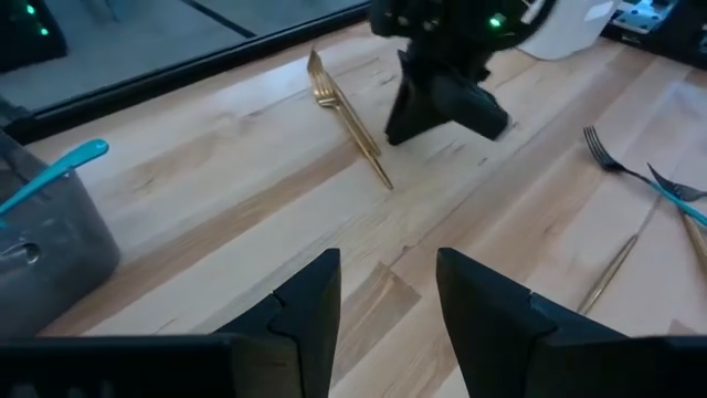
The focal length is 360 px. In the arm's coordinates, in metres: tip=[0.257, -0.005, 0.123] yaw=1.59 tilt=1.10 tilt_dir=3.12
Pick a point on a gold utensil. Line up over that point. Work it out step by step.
Gold utensil: at (600, 285)
Spot straight below the gripper: (358, 393)
Error right in the image: about 0.180 m
Error up in the image: about 0.075 m
Image right, in the arm's axes = (cos(yaw), sin(yaw)) = (cos(1.59), sin(1.59)) = (-0.019, 1.000)
Image up, in the arm's axes = (-sin(yaw), cos(yaw)) = (-1.000, -0.019)
Move = error right * image right + error up * image up = 0.180 * (-0.019, 1.000) + 0.075 * (-1.000, -0.019) = (-0.078, 0.179) m
New position = tip + move = (0.257, -0.005) + (-0.078, 0.179) = (0.179, 0.174) m
Distance to move = sqrt((-0.078)^2 + 0.179^2) = 0.195 m
Already lined up (within 0.02 m)? 0.195 >= 0.02, so no
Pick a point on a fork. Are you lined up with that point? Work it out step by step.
Fork: at (610, 165)
Spot straight below the gripper: (358, 393)
Error right in the image: about 0.250 m
Error up in the image: about 0.205 m
Image right, in the arm's axes = (cos(yaw), sin(yaw)) = (cos(1.59), sin(1.59)) = (-0.019, 1.000)
Image up, in the arm's axes = (-sin(yaw), cos(yaw)) = (-1.000, -0.019)
Move = error right * image right + error up * image up = 0.250 * (-0.019, 1.000) + 0.205 * (-1.000, -0.019) = (-0.210, 0.246) m
New position = tip + move = (0.257, -0.005) + (-0.210, 0.246) = (0.047, 0.241) m
Distance to move = sqrt((-0.210)^2 + 0.246^2) = 0.323 m
Lined up (within 0.02 m)? 0.323 >= 0.02, so no
